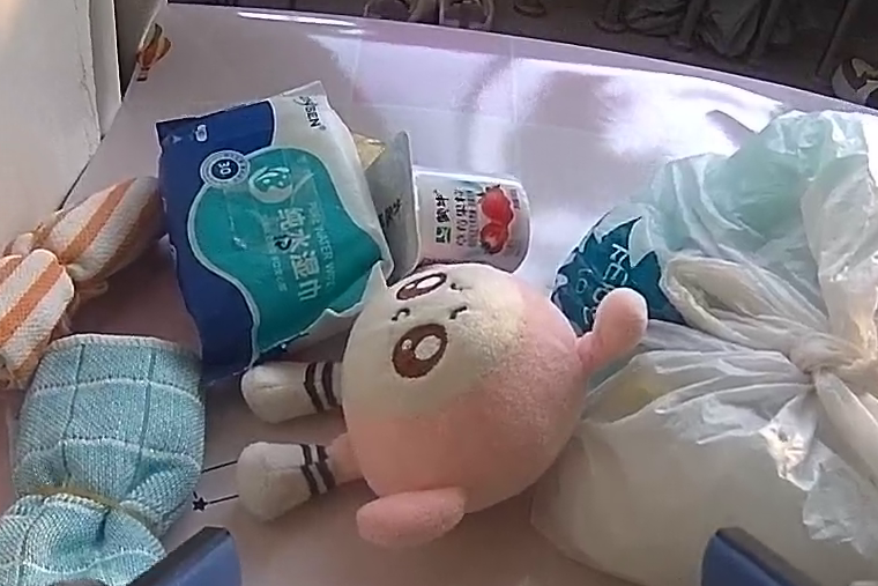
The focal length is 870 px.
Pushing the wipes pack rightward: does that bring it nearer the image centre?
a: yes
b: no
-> a
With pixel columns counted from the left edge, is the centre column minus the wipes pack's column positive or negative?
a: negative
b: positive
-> b
